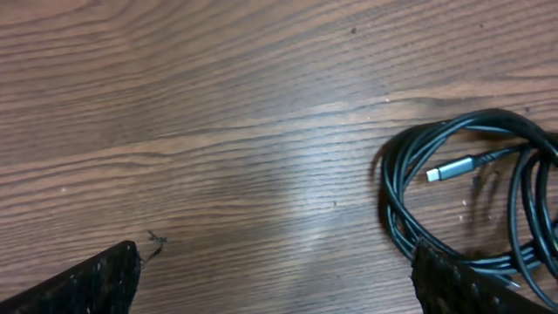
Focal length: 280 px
- Quick check: how far is pixel column 436, row 160 from pixel column 145, row 63? Give it in mm. Roughly is fine.
- 220 mm
- distance camera pixel column 483, row 67
Give it in mm. Roughly is fine.
- 207 mm
- Let me know the depth of pixel column 436, row 160. Give it in mm. Roughly is fine.
- 197 mm
- Need depth of pixel column 294, row 102 from the camera. Give it in mm. Roughly is fine.
- 202 mm
- Is pixel column 336, row 211 less than 100 mm away from where the picture was taken?
- no
- How much distance lies between pixel column 259, row 127 and pixel column 483, row 67, point to point? Give it in mm. Roughly is fine.
- 171 mm
